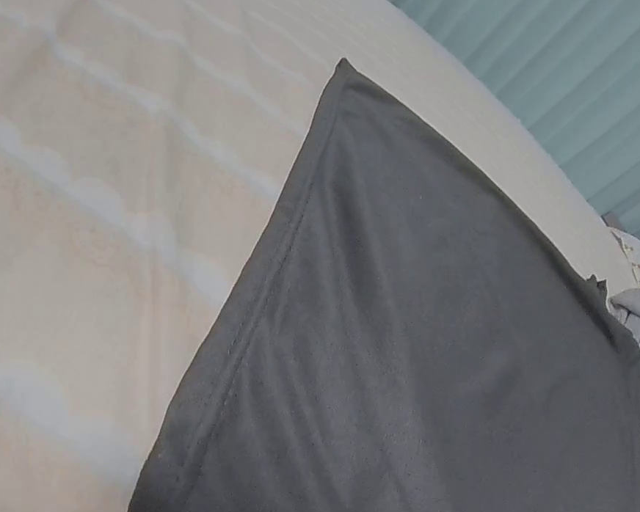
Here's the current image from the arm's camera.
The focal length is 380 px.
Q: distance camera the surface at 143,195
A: It's 154 mm away.
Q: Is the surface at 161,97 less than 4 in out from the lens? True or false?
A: false
